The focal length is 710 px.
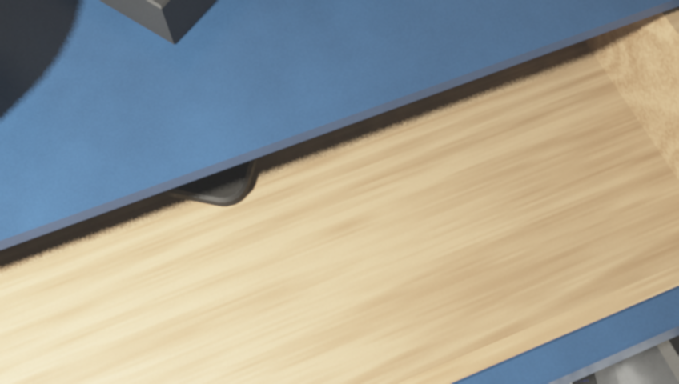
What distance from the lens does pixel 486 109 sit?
35.5 centimetres

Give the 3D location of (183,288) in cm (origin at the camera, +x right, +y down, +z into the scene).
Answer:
(-6.9, 4.3, 31.8)

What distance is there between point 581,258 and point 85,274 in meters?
0.224

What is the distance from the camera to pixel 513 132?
35.0cm

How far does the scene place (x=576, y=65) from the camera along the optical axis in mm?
366

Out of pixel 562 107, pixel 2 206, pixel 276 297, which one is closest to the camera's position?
pixel 2 206

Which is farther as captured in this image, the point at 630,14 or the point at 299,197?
the point at 299,197

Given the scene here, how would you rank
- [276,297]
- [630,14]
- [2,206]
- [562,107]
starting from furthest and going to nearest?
[562,107] → [276,297] → [630,14] → [2,206]

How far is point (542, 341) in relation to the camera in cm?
24.9

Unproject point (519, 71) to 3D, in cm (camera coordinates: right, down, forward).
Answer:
(9.2, -6.1, 36.4)

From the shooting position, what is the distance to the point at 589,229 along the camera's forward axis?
328mm

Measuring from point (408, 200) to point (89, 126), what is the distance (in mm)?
147

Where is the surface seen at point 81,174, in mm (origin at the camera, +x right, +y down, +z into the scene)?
(-91, -6, 253)

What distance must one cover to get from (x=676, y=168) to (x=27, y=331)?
304mm

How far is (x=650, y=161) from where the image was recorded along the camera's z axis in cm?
34.3

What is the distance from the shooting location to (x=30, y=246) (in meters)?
0.326

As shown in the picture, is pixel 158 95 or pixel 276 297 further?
pixel 276 297

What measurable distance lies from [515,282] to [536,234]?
0.026m

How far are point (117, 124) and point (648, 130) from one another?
0.247 metres

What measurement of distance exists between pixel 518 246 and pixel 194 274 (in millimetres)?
147

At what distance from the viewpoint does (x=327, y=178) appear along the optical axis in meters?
0.340

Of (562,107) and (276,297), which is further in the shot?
(562,107)

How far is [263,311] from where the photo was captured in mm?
313
